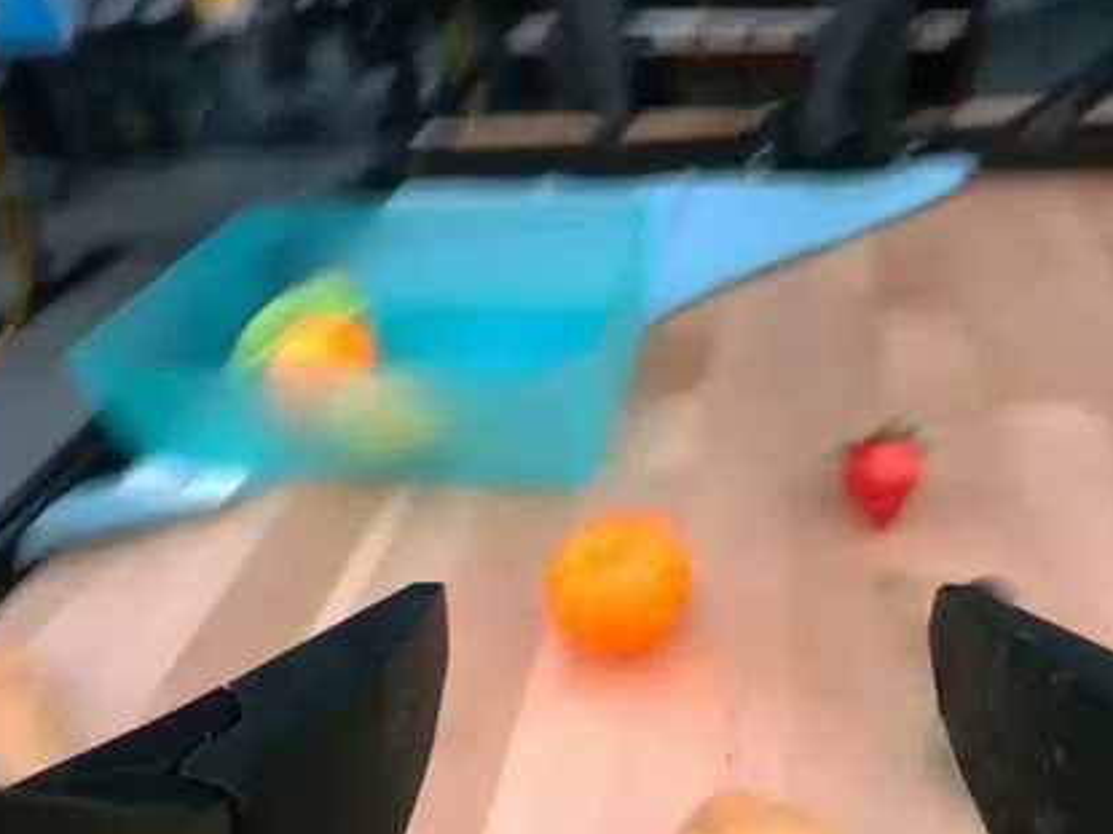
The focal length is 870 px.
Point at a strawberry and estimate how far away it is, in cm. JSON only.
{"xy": [883, 459], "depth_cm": 34.7}
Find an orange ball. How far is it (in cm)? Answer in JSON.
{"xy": [620, 561], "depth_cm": 29.7}
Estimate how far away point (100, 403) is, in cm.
39.9
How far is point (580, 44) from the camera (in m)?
0.332
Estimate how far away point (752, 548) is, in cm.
35.1
